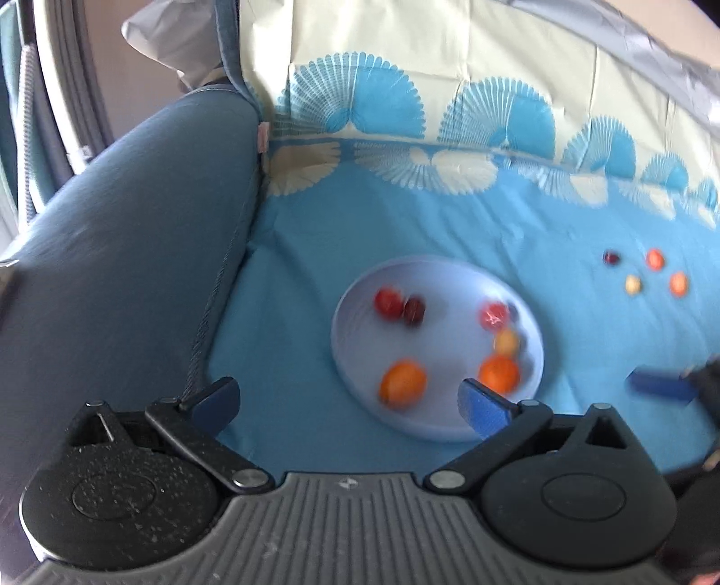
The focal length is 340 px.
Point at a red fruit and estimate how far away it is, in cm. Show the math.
Pixel: (388, 299)
Edge pixels: (389, 287), (389, 320)
Span in pixels = 320 - 287 = 33 px
Real span ≈ 3.2 cm
Depth = focal length · real span / span in pixels = 340 · 3.2 / 33 = 33.0 cm
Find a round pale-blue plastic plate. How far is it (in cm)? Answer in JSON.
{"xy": [451, 344], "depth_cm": 30.8}
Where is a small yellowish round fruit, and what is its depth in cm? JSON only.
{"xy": [633, 285], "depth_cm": 35.0}
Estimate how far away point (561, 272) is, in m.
0.387
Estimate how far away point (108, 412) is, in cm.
7.7
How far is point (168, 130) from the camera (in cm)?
32.1
